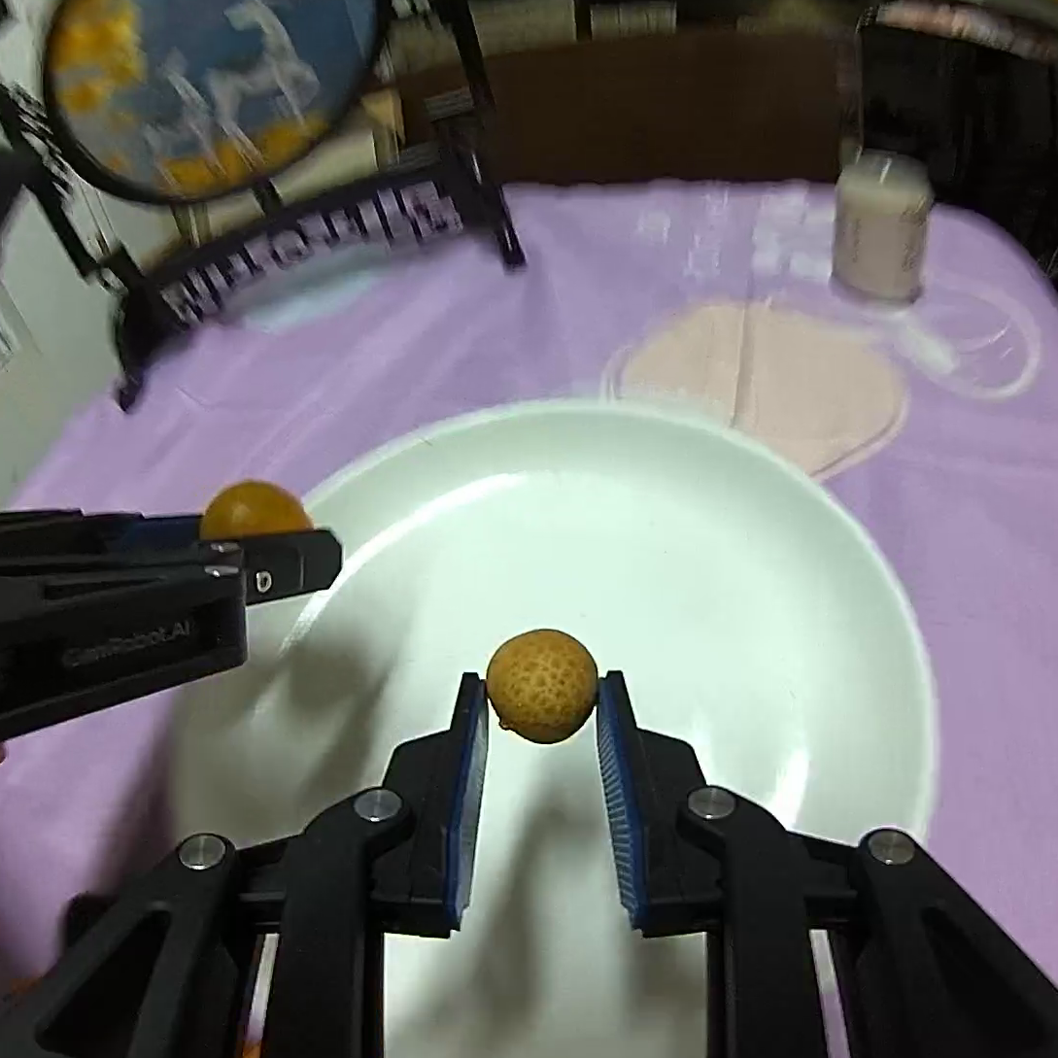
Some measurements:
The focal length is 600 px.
Input: Tell me the distance from the camera to the small can. (in meters)
Output: Approx. 0.275 m
Input: What's the minimum gripper opening that fits around the small bumpy yellow fruit at (541, 679)? (in meters)
Output: Approx. 0.022 m
Input: Guess how far the white oval plate is from the lens. (in meters)
Output: Approx. 0.198 m
